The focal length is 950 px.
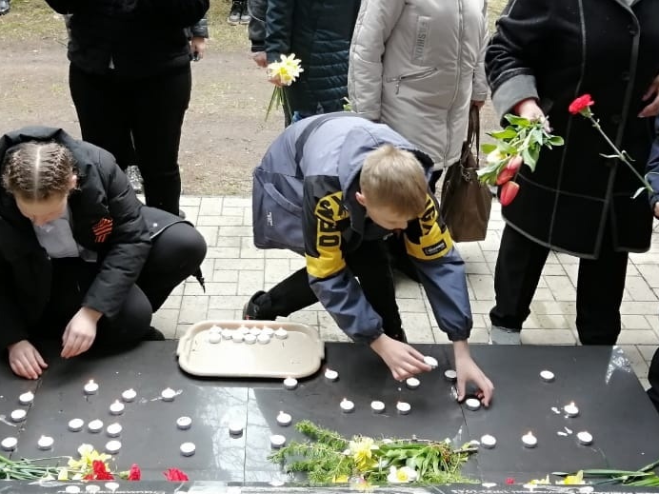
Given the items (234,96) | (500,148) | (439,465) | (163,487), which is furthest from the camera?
(234,96)

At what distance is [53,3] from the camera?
3.76 m

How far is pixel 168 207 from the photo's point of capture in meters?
4.36

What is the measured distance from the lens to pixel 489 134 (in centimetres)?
316

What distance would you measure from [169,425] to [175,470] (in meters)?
0.31

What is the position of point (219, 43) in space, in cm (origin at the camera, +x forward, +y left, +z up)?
(831, 97, 180)

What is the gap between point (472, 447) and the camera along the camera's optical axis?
9.10 feet

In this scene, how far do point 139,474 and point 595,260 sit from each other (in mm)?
1842

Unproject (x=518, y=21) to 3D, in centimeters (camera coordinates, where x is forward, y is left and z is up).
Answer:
(321, -64, 77)

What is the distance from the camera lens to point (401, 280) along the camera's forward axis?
449 centimetres

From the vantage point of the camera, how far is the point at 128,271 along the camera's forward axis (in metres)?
3.23

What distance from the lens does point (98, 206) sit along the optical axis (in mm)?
3149

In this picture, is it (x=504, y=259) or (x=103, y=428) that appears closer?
(x=103, y=428)

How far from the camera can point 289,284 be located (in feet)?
11.9

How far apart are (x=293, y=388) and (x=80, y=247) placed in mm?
889

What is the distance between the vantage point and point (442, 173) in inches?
165

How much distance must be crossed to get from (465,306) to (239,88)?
4.59 meters

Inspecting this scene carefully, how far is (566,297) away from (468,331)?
1.49 m

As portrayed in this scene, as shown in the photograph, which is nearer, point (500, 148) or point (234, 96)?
point (500, 148)

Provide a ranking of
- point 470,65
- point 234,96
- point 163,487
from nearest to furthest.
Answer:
point 163,487 → point 470,65 → point 234,96

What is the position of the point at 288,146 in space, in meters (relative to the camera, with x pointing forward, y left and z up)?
(3.39, 0.15, 0.36)

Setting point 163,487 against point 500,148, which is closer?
point 163,487

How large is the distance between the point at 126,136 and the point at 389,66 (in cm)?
125
